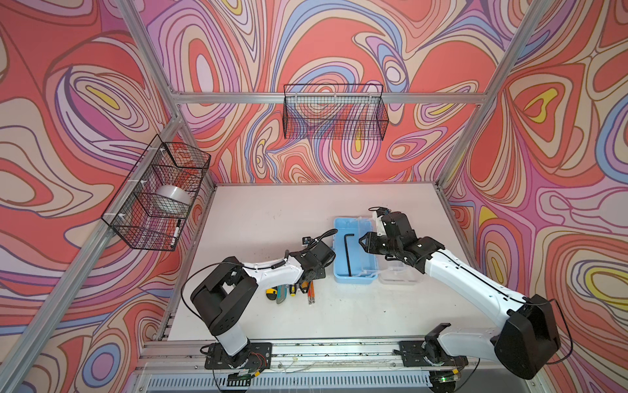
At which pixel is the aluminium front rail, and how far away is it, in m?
(358, 364), 0.737 m
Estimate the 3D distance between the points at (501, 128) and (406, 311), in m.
0.742
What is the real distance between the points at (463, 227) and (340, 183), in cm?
61.6
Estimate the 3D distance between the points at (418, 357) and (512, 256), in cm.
47.1
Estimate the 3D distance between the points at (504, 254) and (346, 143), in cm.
75.4
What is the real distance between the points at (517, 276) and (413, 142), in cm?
65.5
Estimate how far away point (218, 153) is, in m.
1.135
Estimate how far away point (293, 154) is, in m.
1.152
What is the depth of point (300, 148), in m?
1.130
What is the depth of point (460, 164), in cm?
112.6
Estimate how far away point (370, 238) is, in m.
0.730
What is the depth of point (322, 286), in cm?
89.5
